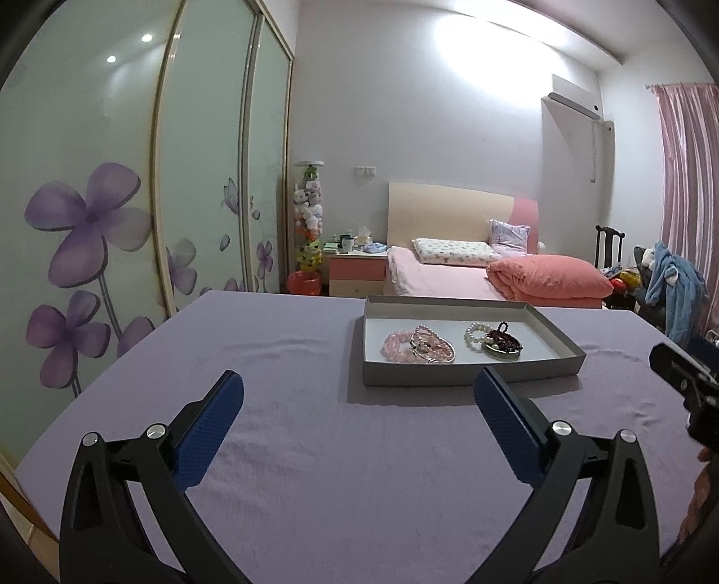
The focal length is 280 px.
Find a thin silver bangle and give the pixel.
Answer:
(442, 354)

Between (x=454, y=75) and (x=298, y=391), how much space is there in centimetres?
276.7

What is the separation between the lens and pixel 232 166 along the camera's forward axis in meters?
1.288

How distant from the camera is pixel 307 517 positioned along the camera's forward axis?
153 millimetres

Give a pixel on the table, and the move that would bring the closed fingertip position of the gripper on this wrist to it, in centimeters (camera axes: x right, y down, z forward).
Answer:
(314, 471), offset (-3.8, 11.8, 6.6)

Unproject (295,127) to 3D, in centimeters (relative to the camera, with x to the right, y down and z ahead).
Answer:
(-55.7, -142.8, 206.4)

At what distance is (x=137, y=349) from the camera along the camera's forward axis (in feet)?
1.070

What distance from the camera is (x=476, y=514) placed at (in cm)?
15.1

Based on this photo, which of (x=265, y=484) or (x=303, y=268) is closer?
(x=265, y=484)

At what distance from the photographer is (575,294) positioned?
3.829ft

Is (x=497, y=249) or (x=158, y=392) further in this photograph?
(x=497, y=249)

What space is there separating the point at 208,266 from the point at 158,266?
42.6 cm

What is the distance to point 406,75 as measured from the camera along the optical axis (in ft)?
6.174

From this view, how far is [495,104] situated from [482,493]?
2.854 m

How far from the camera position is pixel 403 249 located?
2254 mm

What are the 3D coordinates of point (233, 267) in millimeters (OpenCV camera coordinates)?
(-707, -134, 1447)

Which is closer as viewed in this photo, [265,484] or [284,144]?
[265,484]

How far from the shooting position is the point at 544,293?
3.896ft

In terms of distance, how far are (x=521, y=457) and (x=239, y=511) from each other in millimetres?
203
